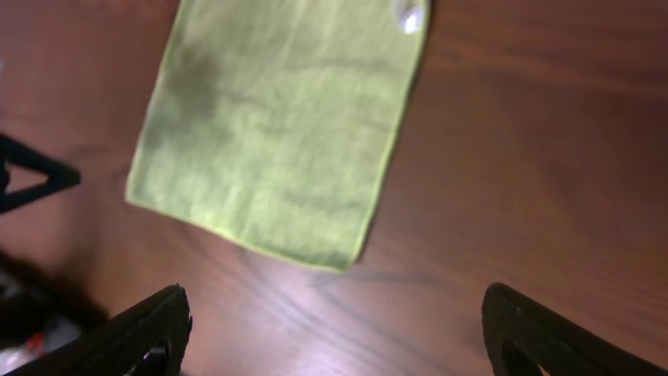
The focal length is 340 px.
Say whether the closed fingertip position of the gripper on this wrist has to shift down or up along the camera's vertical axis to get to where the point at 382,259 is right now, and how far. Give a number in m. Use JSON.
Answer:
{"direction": "down", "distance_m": 0.031}

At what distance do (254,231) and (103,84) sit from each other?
1.019 ft

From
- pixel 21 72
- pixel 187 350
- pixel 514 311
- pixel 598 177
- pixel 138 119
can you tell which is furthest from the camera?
pixel 21 72

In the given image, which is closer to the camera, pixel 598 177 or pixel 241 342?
pixel 598 177

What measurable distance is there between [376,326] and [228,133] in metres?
0.250

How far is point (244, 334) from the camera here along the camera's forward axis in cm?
34.5

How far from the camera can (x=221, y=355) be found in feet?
1.155

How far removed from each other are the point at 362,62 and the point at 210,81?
7.12 inches

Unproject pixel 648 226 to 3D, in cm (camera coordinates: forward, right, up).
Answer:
(24.1, 22.8, -2.8)

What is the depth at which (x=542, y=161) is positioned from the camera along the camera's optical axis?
267mm

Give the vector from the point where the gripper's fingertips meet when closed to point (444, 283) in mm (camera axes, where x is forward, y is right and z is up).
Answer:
(189, 95, -47)

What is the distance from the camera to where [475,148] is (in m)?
0.285

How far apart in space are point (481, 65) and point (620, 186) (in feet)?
0.461

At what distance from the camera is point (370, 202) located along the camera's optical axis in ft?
1.023

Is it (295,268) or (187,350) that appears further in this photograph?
(187,350)

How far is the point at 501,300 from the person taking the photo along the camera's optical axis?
0.086 metres

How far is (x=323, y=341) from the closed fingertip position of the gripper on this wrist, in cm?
24.7

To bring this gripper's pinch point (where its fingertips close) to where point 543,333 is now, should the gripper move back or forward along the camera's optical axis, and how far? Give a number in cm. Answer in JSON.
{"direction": "back", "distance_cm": 2.6}

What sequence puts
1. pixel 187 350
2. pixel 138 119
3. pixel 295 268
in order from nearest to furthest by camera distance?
pixel 295 268 → pixel 187 350 → pixel 138 119

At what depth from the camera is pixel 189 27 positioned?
1.339 feet

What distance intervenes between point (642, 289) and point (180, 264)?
41.7cm

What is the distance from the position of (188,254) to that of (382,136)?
250 millimetres

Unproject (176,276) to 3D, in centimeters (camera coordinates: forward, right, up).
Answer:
(38.2, -17.4, -10.2)

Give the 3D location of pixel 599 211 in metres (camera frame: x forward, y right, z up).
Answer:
(0.251, 0.201, -0.019)

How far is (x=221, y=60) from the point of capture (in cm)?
38.6

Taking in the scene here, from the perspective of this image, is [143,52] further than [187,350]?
Yes

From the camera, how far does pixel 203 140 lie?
38.5 cm
